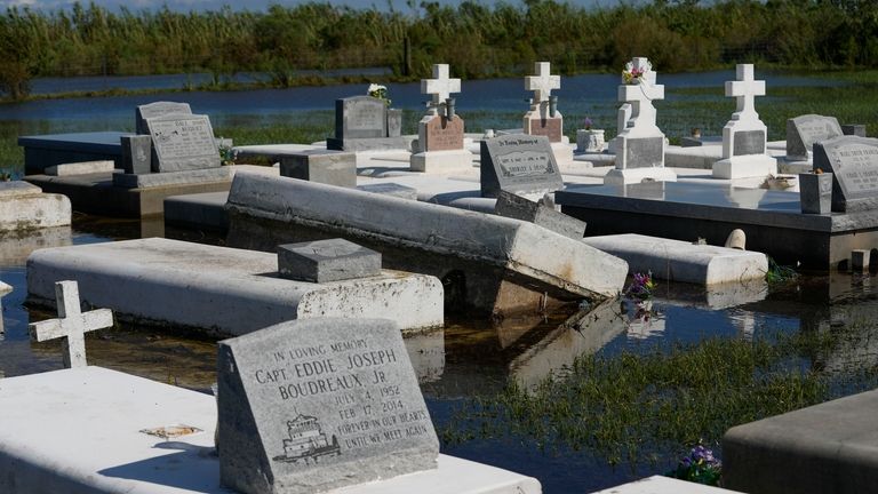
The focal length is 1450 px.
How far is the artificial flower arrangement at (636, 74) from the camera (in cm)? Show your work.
Opposite edges: (622, 70), (651, 70)
Real span ≈ 33.0 cm
Apparent span = 651 - 622 = 29 px
Distance = focal length · real span / apparent span = 1450 · 33.0 / 29 = 1650.0 cm
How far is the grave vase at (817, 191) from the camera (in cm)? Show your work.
Opposite edges: (815, 172), (815, 214)
Real span ≈ 36.0 cm
Apparent span = 214 - 172 = 42 px
Distance = focal length · real span / apparent span = 1450 · 36.0 / 42 = 1242.9 cm
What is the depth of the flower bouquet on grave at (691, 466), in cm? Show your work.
Opposite edges: (667, 473), (721, 473)
Real span ≈ 22.1 cm
Apparent span = 721 - 667 = 54 px
Distance = focal length · real span / apparent span = 1450 · 22.1 / 54 = 593.4 cm
